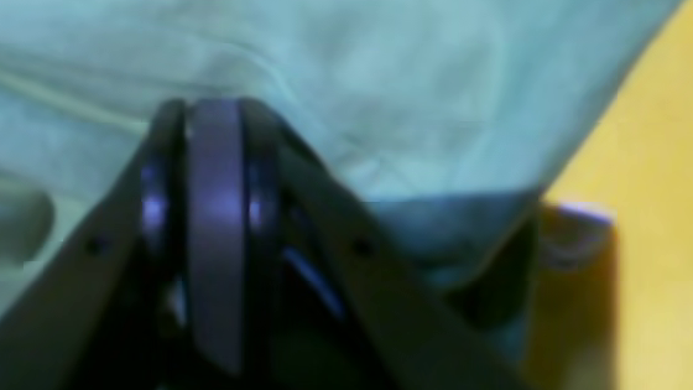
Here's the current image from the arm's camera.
[INFO] spatial distance the spot at (x=411, y=313) to the spot at (x=227, y=244) (cm): 3
[INFO] spatial distance the spot at (x=233, y=243) to the spot at (x=5, y=389) (cm): 4
[INFO] the spot at (x=411, y=313) camera depth (cm): 8
[INFO] distance camera to the spot at (x=233, y=243) (cm): 9
[INFO] the spot at (x=311, y=213) observed depth (cm): 9
